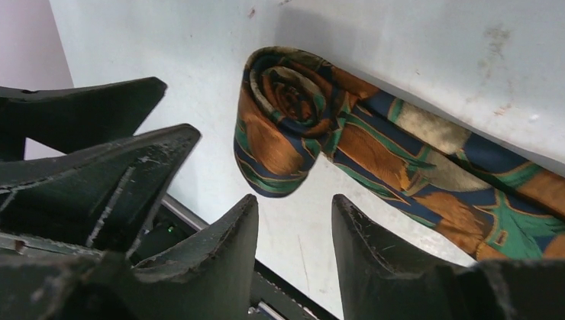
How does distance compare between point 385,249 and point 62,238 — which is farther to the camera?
point 62,238

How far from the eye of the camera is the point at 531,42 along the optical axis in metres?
0.14

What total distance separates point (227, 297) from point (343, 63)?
15.5 cm

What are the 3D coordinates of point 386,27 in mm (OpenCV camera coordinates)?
(56, -71, 174)

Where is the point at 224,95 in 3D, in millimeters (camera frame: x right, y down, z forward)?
(-49, -55, 281)

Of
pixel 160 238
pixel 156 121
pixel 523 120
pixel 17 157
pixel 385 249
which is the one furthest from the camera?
pixel 160 238

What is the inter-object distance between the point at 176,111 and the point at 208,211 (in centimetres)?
12.0

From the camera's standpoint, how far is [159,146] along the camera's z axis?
0.18m

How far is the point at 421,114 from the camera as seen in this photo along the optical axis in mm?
175

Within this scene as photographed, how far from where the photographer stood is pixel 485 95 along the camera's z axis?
0.16 metres

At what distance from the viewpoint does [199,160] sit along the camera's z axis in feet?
1.15

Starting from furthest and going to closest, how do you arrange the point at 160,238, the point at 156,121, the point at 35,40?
the point at 35,40, the point at 160,238, the point at 156,121

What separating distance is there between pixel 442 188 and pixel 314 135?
0.07 metres

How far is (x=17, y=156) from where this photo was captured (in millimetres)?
197

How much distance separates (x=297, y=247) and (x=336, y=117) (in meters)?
0.15

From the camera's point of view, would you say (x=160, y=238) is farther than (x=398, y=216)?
Yes

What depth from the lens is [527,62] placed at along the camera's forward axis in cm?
14.0

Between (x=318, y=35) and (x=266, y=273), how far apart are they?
0.26 m

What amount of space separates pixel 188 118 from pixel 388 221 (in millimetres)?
216

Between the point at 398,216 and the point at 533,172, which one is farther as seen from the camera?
the point at 398,216

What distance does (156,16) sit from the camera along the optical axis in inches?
11.71

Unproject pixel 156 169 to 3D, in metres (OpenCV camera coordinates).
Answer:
(-0.069, 0.005, 0.182)

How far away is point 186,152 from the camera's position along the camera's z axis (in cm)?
18.7
